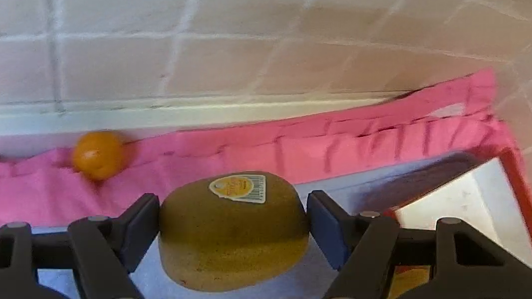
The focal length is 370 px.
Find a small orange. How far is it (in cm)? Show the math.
Location: (97, 156)
Endpoints: (93, 131), (102, 180)
Apparent size = √((102 - 93)² + (180 - 131)²) = 50 px
Actual size ≈ 3.6 cm
Distance = focal length × actual size / apparent size = 370 × 3.6 / 50 = 26.6 cm
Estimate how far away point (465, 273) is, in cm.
6.2
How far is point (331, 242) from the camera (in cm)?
10.6
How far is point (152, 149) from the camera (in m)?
0.29
